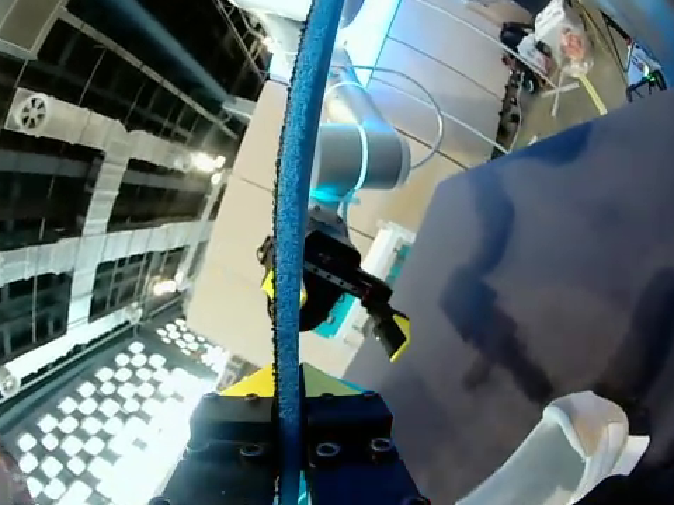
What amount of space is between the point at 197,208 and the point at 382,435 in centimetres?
796.1

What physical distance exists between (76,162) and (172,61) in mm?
2527

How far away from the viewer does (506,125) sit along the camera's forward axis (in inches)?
81.22

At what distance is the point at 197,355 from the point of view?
21.486 feet

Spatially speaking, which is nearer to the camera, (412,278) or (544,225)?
(544,225)

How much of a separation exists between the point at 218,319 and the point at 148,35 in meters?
4.550

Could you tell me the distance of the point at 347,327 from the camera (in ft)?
5.555

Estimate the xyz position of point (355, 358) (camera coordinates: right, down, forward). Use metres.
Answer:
(0.072, 0.362, 0.976)

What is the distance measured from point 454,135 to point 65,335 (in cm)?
690.2

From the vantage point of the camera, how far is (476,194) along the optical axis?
2.151 ft

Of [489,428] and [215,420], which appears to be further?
[489,428]

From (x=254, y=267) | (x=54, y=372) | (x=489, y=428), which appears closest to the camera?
(x=489, y=428)

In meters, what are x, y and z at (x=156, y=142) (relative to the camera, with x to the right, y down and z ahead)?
(-3.401, -2.162, 4.667)

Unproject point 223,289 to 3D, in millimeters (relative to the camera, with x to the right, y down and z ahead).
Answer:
(-951, 320, 2374)

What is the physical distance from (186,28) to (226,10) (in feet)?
4.190

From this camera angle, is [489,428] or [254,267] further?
[254,267]

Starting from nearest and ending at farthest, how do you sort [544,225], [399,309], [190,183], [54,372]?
1. [544,225]
2. [399,309]
3. [54,372]
4. [190,183]

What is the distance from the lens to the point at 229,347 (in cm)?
251.4

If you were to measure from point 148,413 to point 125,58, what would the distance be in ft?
22.855

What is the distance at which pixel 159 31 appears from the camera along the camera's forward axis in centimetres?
307.3

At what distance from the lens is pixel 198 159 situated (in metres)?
6.320

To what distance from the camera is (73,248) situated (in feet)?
11.723

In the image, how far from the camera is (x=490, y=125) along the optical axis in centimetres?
212.0
